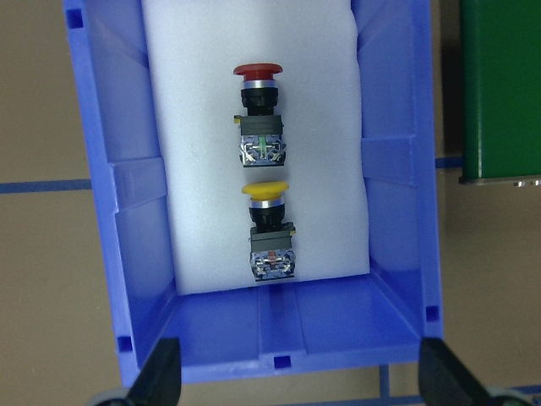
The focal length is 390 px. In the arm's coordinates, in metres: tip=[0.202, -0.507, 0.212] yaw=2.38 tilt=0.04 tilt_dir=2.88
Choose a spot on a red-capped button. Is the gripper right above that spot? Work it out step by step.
Red-capped button: at (252, 71)
Spot straight below the gripper: (283, 258)
Offset right in the picture ≈ -0.021 m
Offset up in the picture ≈ 0.143 m
Picture right, in the arm's axes = (cos(yaw), sin(yaw)) = (cos(2.38), sin(2.38)) = (-0.724, 0.690)
Picture up, in the arm's axes = (-sin(yaw), cos(yaw)) = (-0.690, -0.724)
Move = offset right · picture right + offset up · picture up = -0.021 · (-0.724, 0.690) + 0.143 · (-0.690, -0.724) = (-0.083, -0.118) m
New position = tip + move = (0.202, -0.507) + (-0.083, -0.118) = (0.119, -0.625) m
Length of the move = √((-0.083)² + (-0.118)²) = 0.144 m
Lined up (within 0.02 m)? 0.144 ≥ 0.02, so no
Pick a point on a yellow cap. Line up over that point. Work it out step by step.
Yellow cap: at (267, 190)
Spot straight below the gripper: (283, 258)
Offset right in the picture ≈ -0.011 m
Offset up in the picture ≈ 0.054 m
Picture right, in the arm's axes = (cos(yaw), sin(yaw)) = (cos(2.38), sin(2.38)) = (-0.724, 0.690)
Picture up, in the arm's axes = (-sin(yaw), cos(yaw)) = (-0.690, -0.724)
Move = offset right · picture right + offset up · picture up = -0.011 · (-0.724, 0.690) + 0.054 · (-0.690, -0.724) = (-0.029, -0.047) m
New position = tip + move = (0.202, -0.507) + (-0.029, -0.047) = (0.173, -0.554) m
Length of the move = √((-0.029)² + (-0.047)²) = 0.055 m
Already lined up (within 0.02 m)? 0.055 ≥ 0.02, so no
